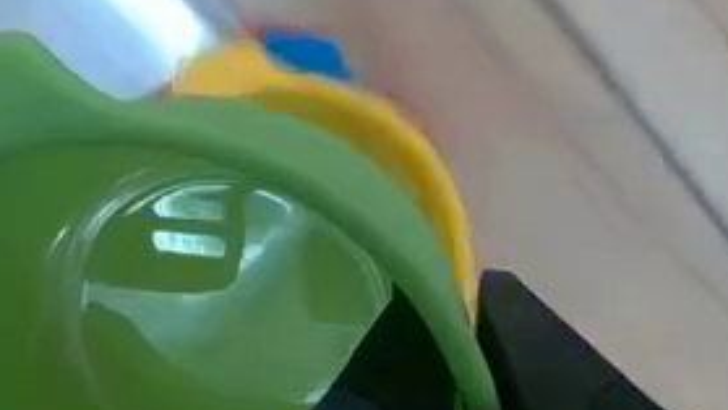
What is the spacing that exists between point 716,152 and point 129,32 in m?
0.18

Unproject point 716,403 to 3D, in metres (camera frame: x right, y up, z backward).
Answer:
(0.111, -0.062, -0.270)

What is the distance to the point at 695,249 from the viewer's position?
266 millimetres

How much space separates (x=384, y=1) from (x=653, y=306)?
0.12 m

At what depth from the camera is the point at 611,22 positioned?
256 millimetres

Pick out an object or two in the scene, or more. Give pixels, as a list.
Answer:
- yellow cup (350,126)
- green cup (103,322)

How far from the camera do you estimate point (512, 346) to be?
0.274 ft

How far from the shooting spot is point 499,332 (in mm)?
87

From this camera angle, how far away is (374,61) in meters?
0.23

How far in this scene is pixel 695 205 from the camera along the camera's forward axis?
0.27m

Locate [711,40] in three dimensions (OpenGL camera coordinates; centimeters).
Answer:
(11.0, 5.2, -26.6)

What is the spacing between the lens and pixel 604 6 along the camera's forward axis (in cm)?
25.5

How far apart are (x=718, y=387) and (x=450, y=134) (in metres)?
0.12

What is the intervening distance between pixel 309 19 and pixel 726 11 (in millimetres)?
136

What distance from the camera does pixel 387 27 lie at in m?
0.24
